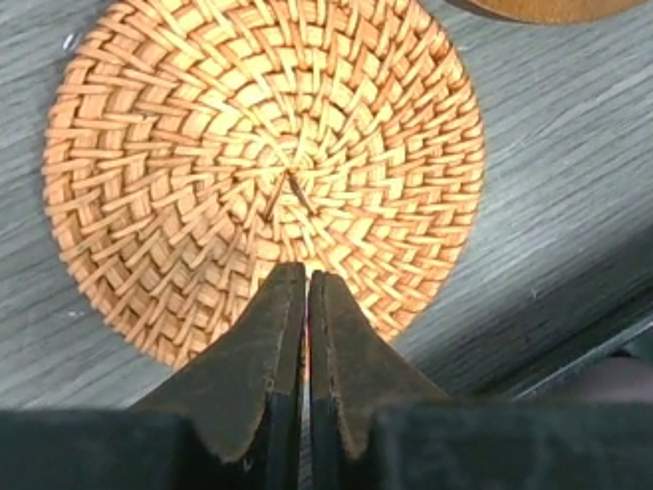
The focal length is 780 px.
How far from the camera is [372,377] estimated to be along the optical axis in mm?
91

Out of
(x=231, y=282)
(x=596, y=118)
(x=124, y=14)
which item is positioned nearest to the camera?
(x=124, y=14)

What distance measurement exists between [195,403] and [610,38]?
0.510 ft

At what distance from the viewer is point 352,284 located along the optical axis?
17.9cm

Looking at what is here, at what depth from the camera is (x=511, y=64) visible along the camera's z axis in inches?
7.28

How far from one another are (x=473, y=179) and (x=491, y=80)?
0.081 ft

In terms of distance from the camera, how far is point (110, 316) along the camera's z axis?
16.2cm

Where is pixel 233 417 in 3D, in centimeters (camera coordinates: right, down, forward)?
(-0.9, 1.7, 7.8)

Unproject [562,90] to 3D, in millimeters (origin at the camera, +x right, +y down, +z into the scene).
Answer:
(59, -39, 192)

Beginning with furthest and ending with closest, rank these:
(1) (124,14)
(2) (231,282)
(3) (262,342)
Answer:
(2) (231,282) → (1) (124,14) → (3) (262,342)

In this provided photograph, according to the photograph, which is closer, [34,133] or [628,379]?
[34,133]

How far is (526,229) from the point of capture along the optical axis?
20.0cm

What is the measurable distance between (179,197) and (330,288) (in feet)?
0.15

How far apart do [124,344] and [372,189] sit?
0.06 meters

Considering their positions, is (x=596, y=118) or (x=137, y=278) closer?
(x=137, y=278)

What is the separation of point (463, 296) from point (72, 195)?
9.9 cm

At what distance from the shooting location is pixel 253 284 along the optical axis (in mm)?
170

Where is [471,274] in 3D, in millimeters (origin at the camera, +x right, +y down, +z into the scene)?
(37, 7, 198)

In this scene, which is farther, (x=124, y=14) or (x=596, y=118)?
(x=596, y=118)

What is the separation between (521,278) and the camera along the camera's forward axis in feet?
0.67

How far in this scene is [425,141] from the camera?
6.92 inches

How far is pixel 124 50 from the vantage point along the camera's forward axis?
148 millimetres

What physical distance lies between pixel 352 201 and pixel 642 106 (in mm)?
87
